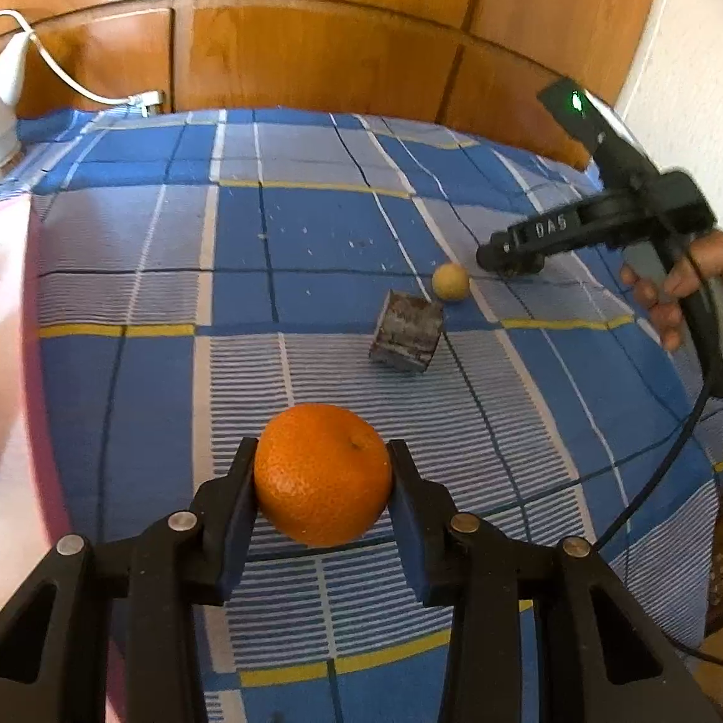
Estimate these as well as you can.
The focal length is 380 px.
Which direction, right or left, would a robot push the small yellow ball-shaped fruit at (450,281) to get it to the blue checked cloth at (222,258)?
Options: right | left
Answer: left
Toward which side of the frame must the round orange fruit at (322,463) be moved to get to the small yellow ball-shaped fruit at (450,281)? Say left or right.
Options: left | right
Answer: right
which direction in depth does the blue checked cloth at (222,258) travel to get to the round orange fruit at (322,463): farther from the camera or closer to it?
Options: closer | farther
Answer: closer
